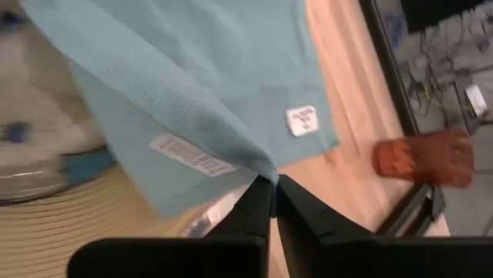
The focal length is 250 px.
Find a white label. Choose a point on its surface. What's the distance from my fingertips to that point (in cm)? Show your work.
Where the fingertips would meet: pixel (272, 184), depth ≈ 10.9 cm
White label: pixel (302, 116), depth ≈ 34.1 cm
Ahead = object depth - fingertip depth = 34.1 - 10.9 = 23.2 cm
Right of the fingertips ≈ 6.3 cm
Down from the fingertips ≈ -5.3 cm
Distance = √(ahead² + right² + down²) = √(23.2² + 6.3² + (-5.3)²) = 24.6 cm
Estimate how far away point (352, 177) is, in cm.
39.2
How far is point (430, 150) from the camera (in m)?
0.352
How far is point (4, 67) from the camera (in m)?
0.182
